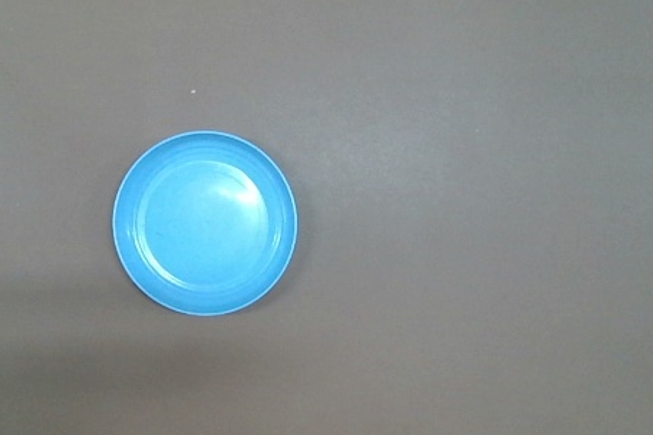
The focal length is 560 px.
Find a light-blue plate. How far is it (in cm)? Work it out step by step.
Location: (204, 208)
Endpoints: (205, 131), (205, 315)
Size in pixels = 315 − 131 = 184 px
True size ≈ 19.9 cm
Depth = focal length × true size / size in pixels = 560 × 19.9 / 184 = 60.6 cm
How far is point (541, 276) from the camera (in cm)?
62.0
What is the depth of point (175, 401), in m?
0.629
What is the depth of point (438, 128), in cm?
60.8
